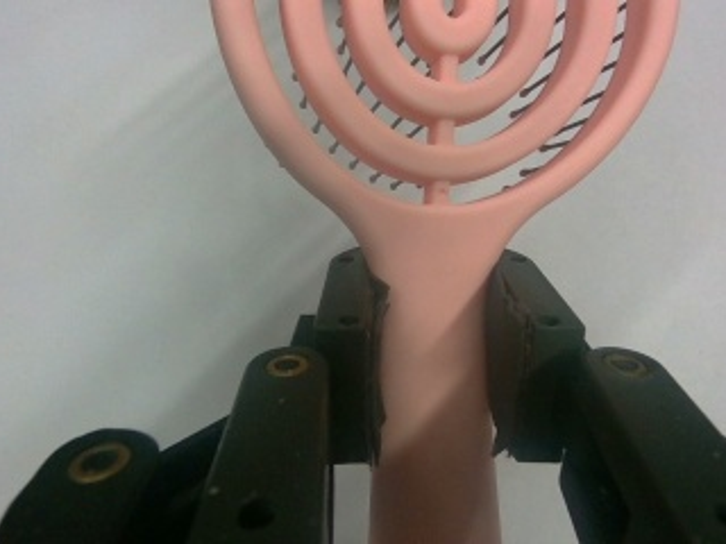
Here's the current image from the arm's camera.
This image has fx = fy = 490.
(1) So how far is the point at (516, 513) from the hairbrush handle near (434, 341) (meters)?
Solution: 0.103 m
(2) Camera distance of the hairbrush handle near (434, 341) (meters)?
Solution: 0.075 m
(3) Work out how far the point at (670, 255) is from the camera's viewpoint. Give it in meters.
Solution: 0.166 m
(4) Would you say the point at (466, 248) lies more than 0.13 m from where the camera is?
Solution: no
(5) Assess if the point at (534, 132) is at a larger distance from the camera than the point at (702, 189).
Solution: no
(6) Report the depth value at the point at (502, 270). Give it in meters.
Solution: 0.076 m
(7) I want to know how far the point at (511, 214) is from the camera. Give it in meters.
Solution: 0.073 m
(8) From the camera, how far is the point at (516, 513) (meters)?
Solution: 0.148 m
